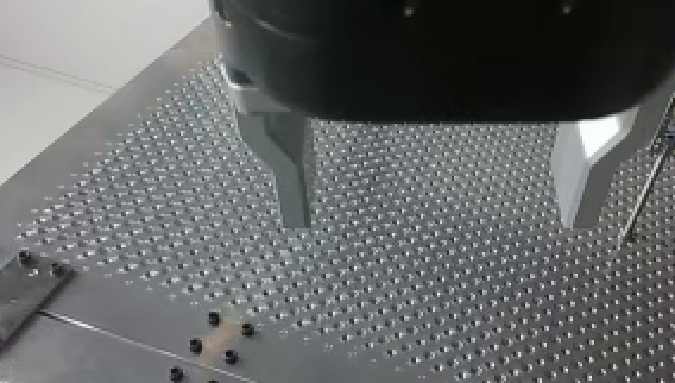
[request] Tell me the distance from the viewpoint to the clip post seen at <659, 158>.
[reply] 669 mm.
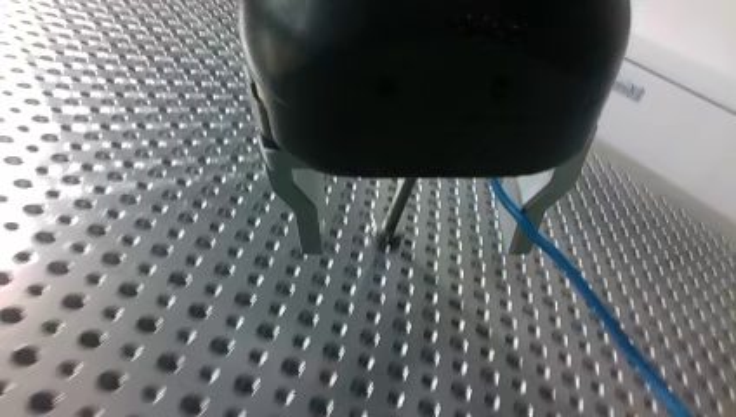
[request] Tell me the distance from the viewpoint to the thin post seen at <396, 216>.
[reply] 290 mm.
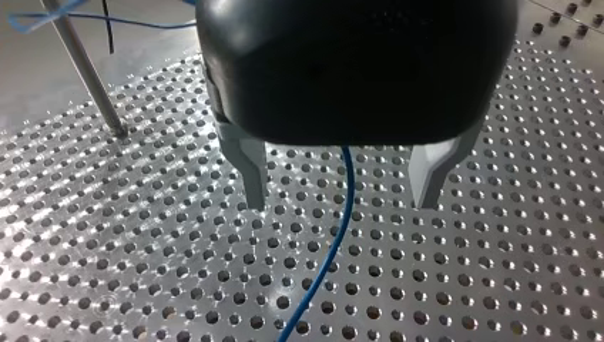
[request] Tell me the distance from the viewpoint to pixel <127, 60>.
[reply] 441 mm.
